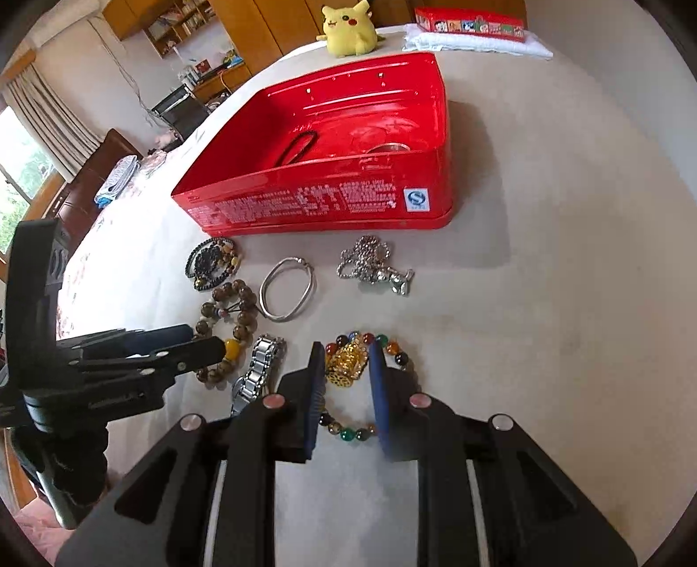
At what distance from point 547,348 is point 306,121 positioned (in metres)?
0.383

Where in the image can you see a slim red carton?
[468, 24]

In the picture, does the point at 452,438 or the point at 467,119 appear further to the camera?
the point at 467,119

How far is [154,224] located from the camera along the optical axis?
0.351 m

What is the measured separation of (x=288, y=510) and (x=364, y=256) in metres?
0.177

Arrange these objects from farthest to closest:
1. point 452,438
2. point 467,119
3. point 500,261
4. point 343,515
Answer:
point 467,119
point 500,261
point 343,515
point 452,438

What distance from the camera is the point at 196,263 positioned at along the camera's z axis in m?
0.237

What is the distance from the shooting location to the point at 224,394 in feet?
0.563

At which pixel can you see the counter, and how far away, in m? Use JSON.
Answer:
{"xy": [568, 214], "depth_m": 0.155}

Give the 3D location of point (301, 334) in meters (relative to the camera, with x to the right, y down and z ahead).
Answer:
(-0.031, 0.034, 0.177)

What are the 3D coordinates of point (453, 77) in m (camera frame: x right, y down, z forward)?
(0.162, -0.317, 0.308)

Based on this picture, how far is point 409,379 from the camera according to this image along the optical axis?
0.097m

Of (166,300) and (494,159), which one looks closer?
(494,159)

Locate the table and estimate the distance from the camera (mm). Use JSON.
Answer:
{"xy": [545, 304], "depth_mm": 135}

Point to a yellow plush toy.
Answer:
(350, 25)

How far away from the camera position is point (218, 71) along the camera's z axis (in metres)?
1.851

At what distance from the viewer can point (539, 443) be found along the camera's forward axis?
0.327ft

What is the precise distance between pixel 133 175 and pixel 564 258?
99.25 inches

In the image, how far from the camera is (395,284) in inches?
6.76

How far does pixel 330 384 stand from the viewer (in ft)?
0.508

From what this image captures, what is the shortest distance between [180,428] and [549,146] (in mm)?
335
